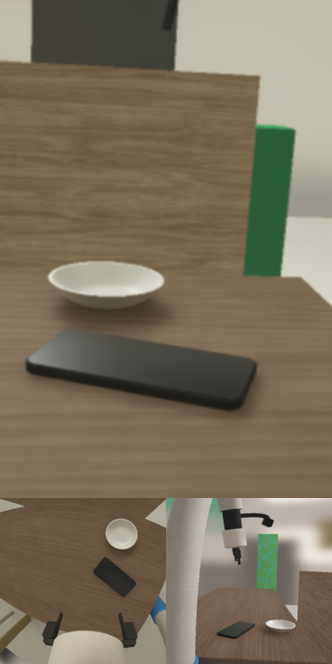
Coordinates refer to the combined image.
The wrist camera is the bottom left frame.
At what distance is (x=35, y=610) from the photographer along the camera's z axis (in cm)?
51.7

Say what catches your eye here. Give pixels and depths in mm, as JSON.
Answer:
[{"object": "bowl", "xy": [121, 534], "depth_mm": 302}, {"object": "phone", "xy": [114, 577], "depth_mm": 346}]

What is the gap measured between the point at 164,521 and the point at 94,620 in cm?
127.1

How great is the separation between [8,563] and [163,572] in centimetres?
73.3

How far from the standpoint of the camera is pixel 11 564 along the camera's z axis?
47.5 centimetres

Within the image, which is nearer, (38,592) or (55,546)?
(55,546)

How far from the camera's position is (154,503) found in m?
0.447

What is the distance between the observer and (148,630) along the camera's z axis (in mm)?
1236

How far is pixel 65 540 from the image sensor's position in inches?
14.33

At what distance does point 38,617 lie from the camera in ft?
1.729

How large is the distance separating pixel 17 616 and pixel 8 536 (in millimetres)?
2118

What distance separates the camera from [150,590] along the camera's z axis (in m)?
0.329

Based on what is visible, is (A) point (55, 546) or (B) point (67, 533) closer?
(B) point (67, 533)

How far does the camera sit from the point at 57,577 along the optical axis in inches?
16.39

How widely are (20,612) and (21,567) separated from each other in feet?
6.157

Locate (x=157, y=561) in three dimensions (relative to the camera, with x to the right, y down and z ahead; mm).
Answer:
(253, -70, 295)

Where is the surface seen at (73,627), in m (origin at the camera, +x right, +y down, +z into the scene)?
(-0.052, 0.227, 0.477)
